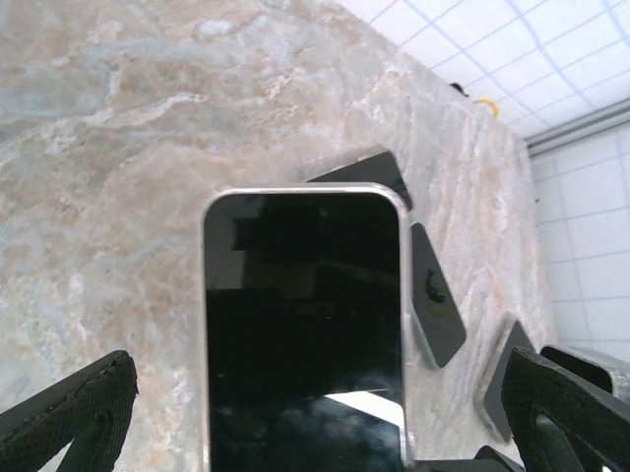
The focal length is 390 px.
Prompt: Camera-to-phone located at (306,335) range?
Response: About 0.135 metres

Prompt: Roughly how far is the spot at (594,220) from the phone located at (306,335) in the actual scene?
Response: About 0.715 metres

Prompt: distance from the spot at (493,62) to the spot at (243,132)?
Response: About 0.431 metres

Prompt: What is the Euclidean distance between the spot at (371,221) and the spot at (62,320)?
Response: About 0.185 metres

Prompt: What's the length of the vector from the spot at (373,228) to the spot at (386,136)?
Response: About 0.329 metres

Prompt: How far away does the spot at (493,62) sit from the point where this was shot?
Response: About 0.553 metres

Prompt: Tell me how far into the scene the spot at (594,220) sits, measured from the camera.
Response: About 0.657 metres

